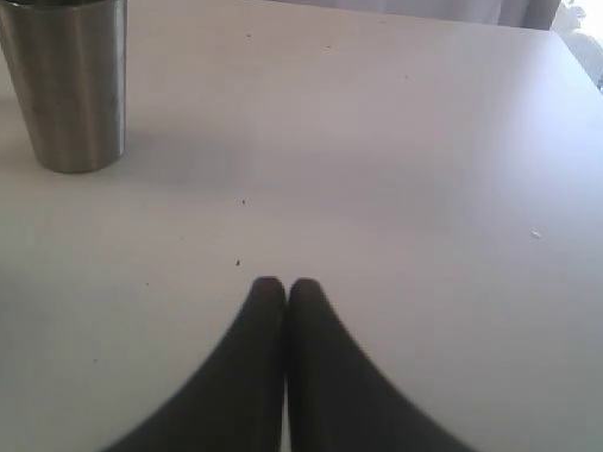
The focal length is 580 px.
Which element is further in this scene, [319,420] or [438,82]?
[438,82]

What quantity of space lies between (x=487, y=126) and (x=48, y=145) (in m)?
0.359

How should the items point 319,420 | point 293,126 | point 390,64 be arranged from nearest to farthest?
1. point 319,420
2. point 293,126
3. point 390,64

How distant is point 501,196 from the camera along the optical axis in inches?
17.16

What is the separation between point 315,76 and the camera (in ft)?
1.849

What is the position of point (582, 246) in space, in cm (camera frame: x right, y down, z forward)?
(18.5, 1.3, 40.0)

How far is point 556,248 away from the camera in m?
0.396

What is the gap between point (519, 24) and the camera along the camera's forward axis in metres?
0.788

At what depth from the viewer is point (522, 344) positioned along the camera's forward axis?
0.329 metres

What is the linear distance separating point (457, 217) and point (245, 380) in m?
0.351

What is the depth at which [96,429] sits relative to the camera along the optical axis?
10.46 inches

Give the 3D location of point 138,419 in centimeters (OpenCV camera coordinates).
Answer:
(-7.4, 8.7, 27.1)

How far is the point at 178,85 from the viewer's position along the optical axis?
1.716 feet

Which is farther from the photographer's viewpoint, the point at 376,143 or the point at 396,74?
the point at 396,74

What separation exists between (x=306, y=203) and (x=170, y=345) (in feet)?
0.478

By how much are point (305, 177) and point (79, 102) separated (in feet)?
0.537

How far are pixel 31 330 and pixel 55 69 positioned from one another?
152mm

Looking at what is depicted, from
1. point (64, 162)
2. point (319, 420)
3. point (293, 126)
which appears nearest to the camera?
point (319, 420)

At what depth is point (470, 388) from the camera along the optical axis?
0.304 metres

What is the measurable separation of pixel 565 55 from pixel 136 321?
576mm

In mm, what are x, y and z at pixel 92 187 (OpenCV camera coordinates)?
(-143, -26, 395)

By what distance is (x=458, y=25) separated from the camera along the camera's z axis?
71.0 cm
